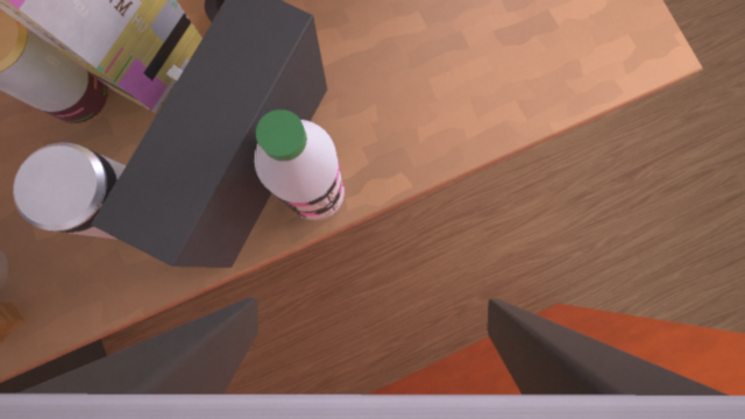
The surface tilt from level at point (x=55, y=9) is 90 degrees.
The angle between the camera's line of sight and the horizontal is 82 degrees.
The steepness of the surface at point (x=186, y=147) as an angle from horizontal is 0 degrees.
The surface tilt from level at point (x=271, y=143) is 0 degrees.
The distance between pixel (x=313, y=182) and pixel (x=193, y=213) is 0.092 m.
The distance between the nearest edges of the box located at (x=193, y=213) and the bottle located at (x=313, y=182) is 0.010 m.
